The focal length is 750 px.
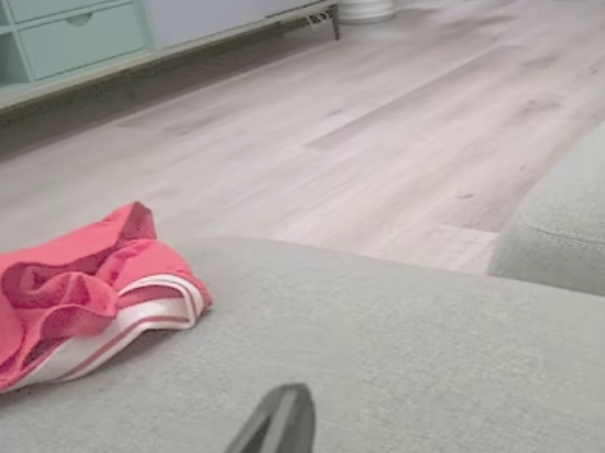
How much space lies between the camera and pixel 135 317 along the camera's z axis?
47.1 centimetres

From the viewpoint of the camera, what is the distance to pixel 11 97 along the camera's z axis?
2321 mm

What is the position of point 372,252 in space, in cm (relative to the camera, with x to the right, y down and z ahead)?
(13.3, 4.9, 143.0)

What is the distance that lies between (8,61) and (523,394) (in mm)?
2288

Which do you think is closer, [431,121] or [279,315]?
[279,315]

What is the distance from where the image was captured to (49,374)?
0.449 meters

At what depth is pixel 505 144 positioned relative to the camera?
1885 mm

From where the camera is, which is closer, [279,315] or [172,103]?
[279,315]

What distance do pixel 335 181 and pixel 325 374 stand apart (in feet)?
4.647

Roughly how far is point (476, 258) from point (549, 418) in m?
1.041

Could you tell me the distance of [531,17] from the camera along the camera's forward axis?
3350mm

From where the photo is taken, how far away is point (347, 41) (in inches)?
129.79

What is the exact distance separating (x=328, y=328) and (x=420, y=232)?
104.6 centimetres

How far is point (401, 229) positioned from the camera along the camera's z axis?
4.946 feet

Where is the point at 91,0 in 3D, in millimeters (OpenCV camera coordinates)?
(-605, -657, 2508)

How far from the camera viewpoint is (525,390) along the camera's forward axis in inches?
14.02

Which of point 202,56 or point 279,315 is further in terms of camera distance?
point 202,56

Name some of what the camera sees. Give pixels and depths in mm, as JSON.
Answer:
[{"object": "garment", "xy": [14, 321], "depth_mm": 468}]
